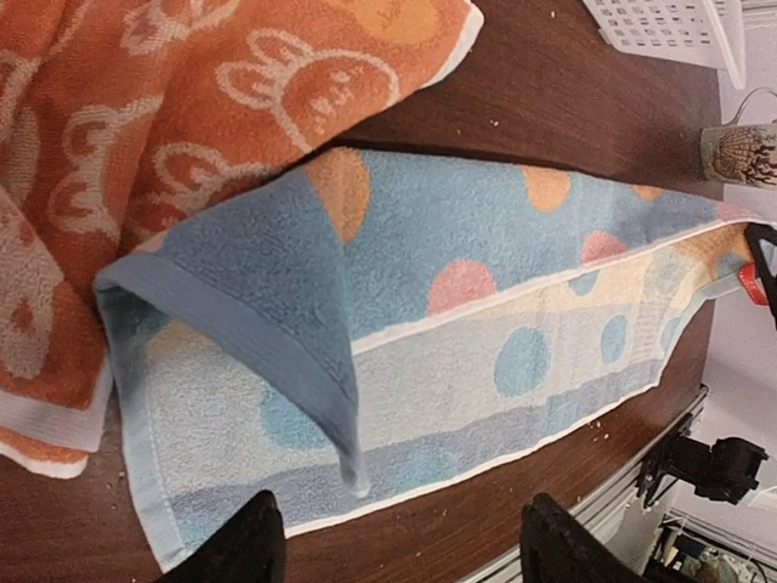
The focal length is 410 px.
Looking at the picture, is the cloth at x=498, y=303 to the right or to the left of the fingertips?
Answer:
right
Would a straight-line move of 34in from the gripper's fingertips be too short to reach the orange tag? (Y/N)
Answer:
N
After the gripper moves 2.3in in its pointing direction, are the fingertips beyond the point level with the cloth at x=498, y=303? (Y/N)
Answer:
N
